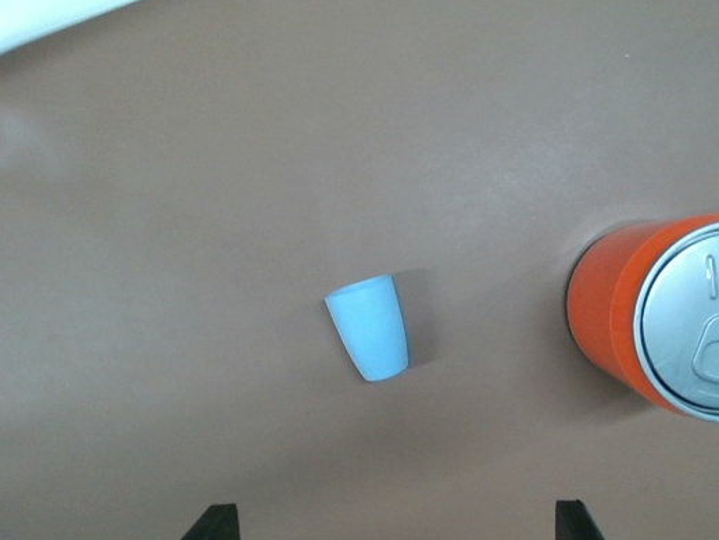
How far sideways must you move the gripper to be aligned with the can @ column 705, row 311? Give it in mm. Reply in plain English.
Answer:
The TCP must translate sideways to align with the can @ column 705, row 311, by 240mm to the right.
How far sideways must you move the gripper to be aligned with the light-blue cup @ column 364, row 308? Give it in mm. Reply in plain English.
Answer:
The TCP must translate sideways to align with the light-blue cup @ column 364, row 308, by 59mm to the left.
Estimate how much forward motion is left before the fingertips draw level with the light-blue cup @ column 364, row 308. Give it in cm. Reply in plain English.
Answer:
The approach depth from the fingertips to the light-blue cup @ column 364, row 308 is about 42cm.
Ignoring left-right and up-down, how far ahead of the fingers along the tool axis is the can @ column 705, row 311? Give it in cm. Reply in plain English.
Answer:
For the fingertips to be even with the can @ column 705, row 311, the arm must advance 28cm.
